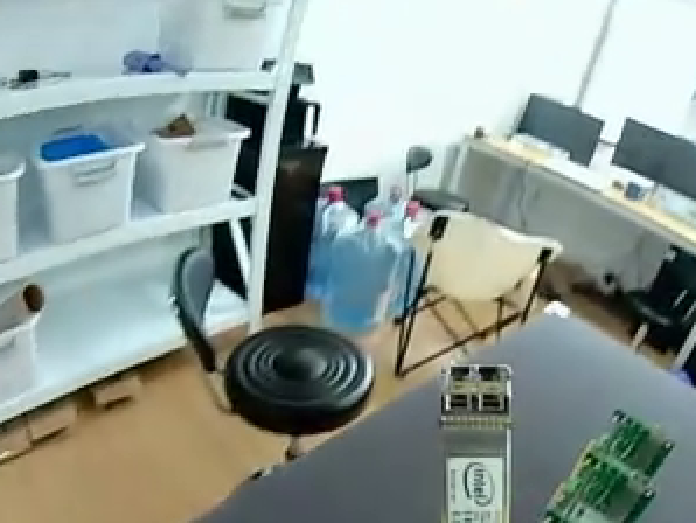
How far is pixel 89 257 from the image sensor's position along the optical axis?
1.763 m

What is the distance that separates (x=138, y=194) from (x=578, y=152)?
104.80 inches

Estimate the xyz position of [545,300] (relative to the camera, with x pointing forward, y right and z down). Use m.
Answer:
(2.765, 1.172, 0.212)

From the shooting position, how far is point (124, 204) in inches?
50.30

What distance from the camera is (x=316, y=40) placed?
2.123 meters

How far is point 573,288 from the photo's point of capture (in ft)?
9.891

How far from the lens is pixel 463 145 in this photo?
3028mm

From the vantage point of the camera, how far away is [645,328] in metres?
2.213

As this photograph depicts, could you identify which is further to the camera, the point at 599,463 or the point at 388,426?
the point at 388,426

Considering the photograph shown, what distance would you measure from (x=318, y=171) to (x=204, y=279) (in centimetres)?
111.9

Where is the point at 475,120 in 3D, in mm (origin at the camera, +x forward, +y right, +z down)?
(3073, 780, -950)

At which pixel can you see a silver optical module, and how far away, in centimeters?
(479, 475), 11.0 centimeters

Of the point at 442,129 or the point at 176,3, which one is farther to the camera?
the point at 442,129

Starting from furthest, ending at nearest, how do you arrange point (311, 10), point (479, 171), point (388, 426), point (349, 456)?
point (479, 171) → point (311, 10) → point (388, 426) → point (349, 456)

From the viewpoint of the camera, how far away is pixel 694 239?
1.999 meters

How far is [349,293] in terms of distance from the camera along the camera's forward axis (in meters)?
2.080

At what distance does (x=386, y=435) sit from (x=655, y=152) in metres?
2.776

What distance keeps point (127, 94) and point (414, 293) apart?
1187 mm
